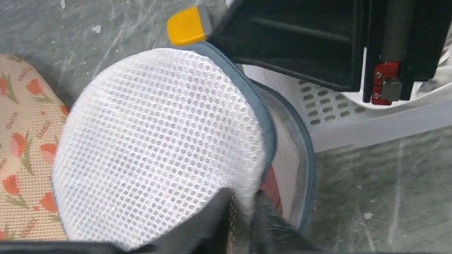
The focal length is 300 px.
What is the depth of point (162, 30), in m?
0.367
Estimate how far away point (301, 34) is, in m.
0.122
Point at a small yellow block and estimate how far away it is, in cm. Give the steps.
Position in the image: (186, 25)
Edges: (167, 31), (205, 21)
Apparent size = sqrt((205 - 167)**2 + (31 - 21)**2) = 39 px
Real size ~ 4.6 cm
Depth = focal length * real size / apparent size = 300 * 4.6 / 39 = 35.4 cm
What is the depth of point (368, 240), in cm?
28.9
